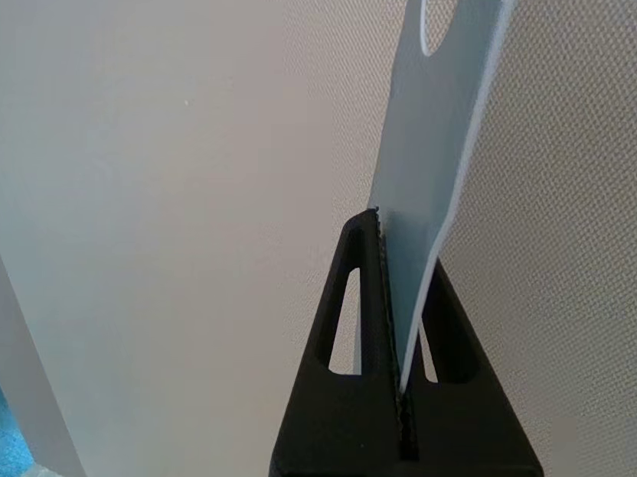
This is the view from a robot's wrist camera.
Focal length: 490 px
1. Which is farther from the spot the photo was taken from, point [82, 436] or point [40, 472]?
point [40, 472]
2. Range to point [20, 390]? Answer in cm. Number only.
102.5
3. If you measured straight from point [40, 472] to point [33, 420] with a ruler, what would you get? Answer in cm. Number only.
15.9
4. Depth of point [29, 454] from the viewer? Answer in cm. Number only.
117.7
